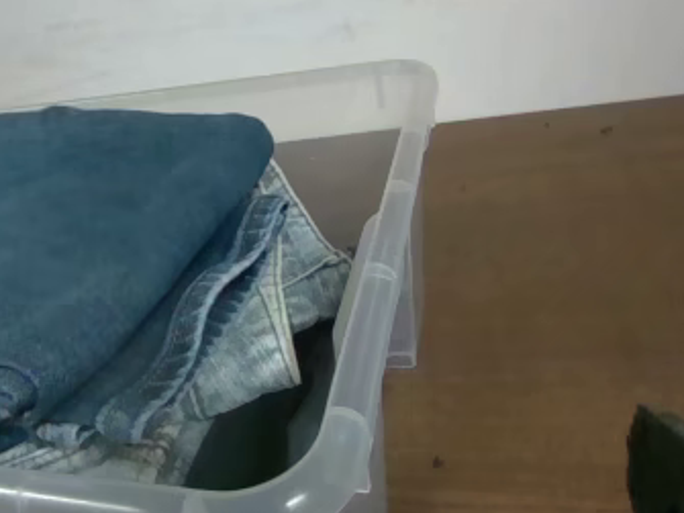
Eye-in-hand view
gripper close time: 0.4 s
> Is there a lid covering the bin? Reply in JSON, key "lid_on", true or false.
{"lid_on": false}
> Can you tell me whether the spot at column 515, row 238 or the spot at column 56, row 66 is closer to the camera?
The spot at column 515, row 238
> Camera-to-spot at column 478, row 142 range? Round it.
~57 cm
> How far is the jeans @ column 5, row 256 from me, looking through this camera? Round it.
~27 cm
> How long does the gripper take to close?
The gripper takes 0.4 s to close.
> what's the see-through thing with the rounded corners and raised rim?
a plastic storage bin
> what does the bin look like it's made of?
translucent plastic
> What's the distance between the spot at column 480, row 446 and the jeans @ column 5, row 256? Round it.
~23 cm
